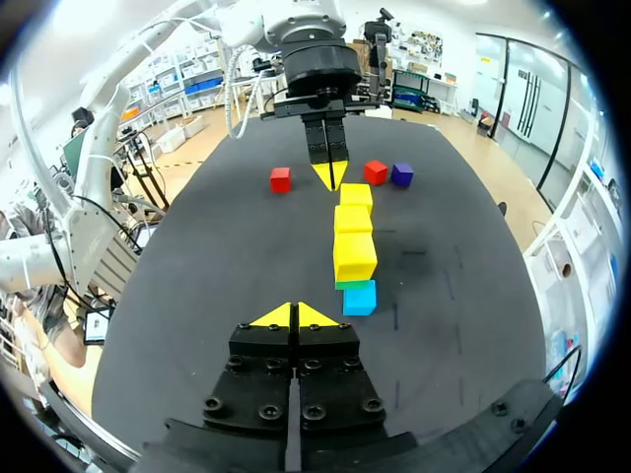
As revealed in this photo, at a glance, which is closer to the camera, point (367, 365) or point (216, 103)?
point (367, 365)

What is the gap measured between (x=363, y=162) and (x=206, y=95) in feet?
14.977

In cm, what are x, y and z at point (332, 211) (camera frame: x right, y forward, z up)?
(4.6, 31.0, 2.7)

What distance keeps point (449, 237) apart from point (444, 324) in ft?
0.455

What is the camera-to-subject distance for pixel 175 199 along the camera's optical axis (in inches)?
14.24

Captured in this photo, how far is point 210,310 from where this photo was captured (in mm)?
215

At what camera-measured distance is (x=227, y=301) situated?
0.224 meters

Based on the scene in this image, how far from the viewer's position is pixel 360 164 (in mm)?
395

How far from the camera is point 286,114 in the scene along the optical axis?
0.206 metres

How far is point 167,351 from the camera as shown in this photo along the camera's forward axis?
0.581ft

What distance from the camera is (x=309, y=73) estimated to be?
0.138 meters

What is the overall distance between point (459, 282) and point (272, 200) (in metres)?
0.308

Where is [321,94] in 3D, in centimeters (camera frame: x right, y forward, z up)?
(2.0, 17.3, 13.2)

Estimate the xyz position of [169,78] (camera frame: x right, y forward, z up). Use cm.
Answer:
(-285.0, 289.2, 324.7)

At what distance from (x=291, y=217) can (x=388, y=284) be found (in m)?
0.166

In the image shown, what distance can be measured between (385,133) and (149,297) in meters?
0.632

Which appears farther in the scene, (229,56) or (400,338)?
(229,56)

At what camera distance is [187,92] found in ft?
10.360

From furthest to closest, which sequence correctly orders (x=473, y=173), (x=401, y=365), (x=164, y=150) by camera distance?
(x=164, y=150)
(x=473, y=173)
(x=401, y=365)

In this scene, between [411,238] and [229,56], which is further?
[229,56]

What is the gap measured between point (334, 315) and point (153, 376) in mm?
234

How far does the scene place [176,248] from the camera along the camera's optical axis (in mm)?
279

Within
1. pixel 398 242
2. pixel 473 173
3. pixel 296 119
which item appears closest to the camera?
pixel 398 242
